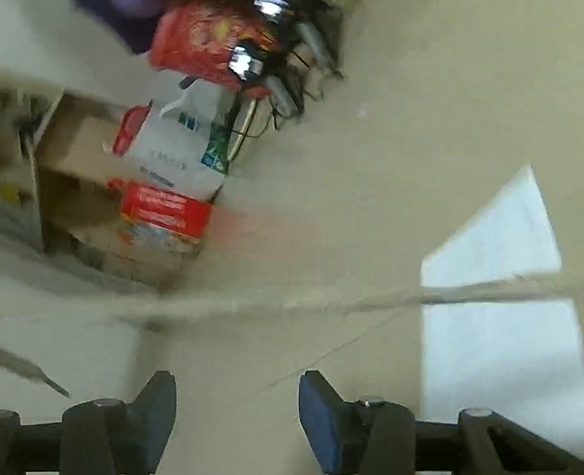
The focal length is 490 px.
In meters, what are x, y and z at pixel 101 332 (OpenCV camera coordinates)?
(-0.999, 0.497, 2.406)

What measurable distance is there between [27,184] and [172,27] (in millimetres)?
1573

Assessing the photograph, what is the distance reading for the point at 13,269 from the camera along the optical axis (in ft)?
7.197

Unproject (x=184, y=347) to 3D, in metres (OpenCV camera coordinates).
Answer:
(-0.325, 0.336, 1.438)

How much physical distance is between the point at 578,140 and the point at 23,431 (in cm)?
32.3

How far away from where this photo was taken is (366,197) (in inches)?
22.10

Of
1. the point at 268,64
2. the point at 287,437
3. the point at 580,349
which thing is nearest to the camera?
the point at 580,349

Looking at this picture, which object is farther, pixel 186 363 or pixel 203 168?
pixel 203 168

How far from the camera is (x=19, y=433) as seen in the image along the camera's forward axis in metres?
0.075

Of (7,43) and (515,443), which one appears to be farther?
(7,43)

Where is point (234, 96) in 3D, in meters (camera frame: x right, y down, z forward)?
(-0.200, -0.517, 1.728)

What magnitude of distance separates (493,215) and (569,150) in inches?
3.13

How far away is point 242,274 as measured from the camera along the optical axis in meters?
1.026

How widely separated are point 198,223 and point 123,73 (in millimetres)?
615

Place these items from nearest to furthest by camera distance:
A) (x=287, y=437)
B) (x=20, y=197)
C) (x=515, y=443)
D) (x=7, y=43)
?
(x=515, y=443) < (x=287, y=437) < (x=7, y=43) < (x=20, y=197)

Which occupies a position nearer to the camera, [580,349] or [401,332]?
[580,349]

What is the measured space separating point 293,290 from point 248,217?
462 millimetres

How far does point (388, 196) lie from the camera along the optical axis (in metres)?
0.509

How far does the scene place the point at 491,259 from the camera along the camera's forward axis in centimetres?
32.9

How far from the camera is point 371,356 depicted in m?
0.444

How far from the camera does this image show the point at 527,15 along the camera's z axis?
0.345 metres

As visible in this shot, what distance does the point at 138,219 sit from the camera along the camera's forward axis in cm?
164.2

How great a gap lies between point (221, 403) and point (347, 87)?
599mm
